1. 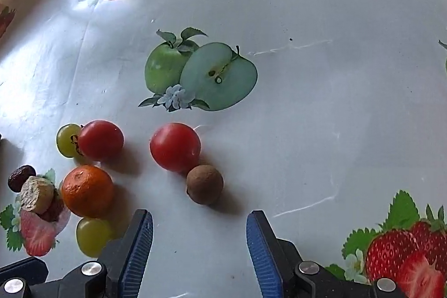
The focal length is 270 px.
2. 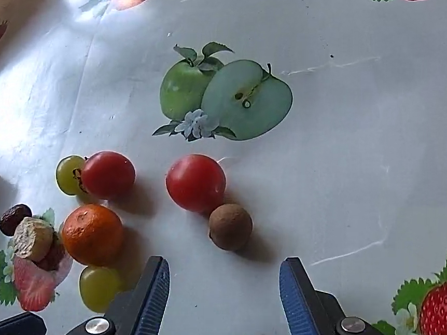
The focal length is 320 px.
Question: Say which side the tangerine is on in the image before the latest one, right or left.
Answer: left

